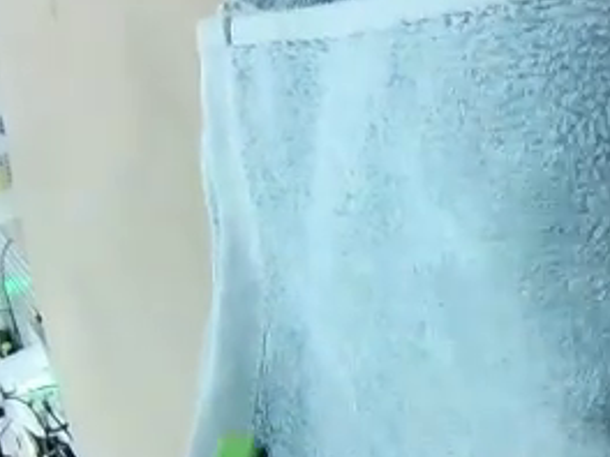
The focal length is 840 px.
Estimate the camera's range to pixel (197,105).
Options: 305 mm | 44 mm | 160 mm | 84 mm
305 mm
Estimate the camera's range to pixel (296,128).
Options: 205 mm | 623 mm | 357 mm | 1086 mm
205 mm
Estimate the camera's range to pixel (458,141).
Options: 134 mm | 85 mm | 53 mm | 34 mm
134 mm
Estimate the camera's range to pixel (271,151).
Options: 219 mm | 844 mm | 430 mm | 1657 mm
219 mm
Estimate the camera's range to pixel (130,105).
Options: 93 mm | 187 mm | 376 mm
376 mm
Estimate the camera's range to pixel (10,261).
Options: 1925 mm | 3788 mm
1925 mm
